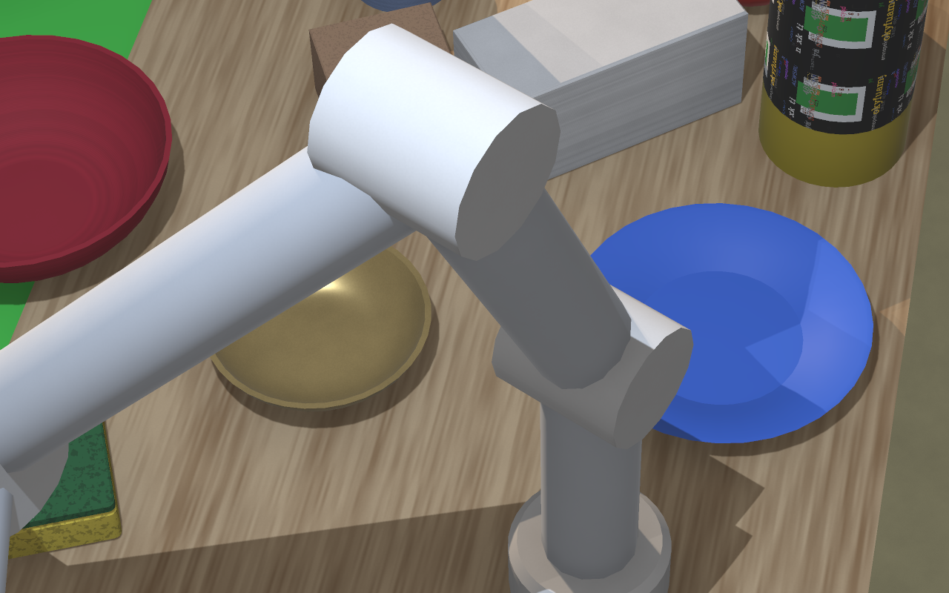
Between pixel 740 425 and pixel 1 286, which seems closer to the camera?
pixel 740 425

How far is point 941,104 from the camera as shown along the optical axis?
7.896ft

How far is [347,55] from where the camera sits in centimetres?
80.2

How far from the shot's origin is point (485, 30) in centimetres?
127.6

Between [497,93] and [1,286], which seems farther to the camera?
[1,286]

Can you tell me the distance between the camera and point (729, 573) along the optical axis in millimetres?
1153

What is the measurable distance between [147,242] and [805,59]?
13.38 inches

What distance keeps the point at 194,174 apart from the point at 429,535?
0.255 meters

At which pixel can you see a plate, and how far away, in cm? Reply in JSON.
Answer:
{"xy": [746, 316], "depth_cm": 123.9}

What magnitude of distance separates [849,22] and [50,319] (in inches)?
17.99

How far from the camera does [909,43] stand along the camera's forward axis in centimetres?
122.9

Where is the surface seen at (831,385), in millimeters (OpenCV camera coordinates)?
(168, 42, 1198)

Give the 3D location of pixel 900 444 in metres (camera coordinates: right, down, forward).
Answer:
(0.362, 0.126, 2.165)

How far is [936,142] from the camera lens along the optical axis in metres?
2.377

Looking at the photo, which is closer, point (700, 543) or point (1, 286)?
point (700, 543)

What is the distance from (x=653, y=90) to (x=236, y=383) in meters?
0.266

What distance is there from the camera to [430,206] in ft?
2.589

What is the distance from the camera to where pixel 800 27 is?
1.220m
